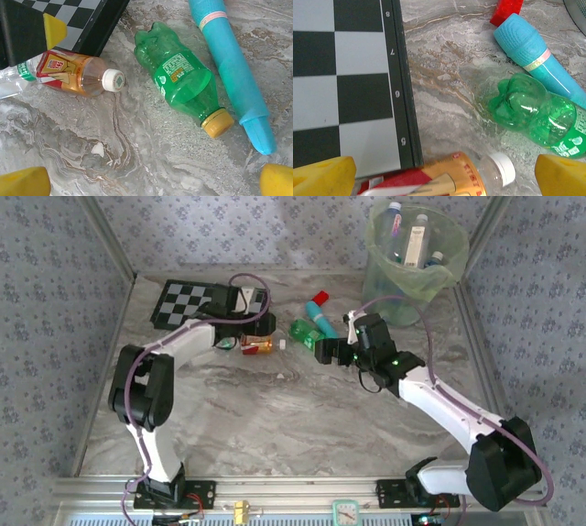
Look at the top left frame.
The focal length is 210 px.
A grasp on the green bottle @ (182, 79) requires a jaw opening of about 6 cm.
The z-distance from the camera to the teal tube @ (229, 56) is 24 cm.
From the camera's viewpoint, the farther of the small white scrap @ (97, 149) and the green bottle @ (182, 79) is the small white scrap.
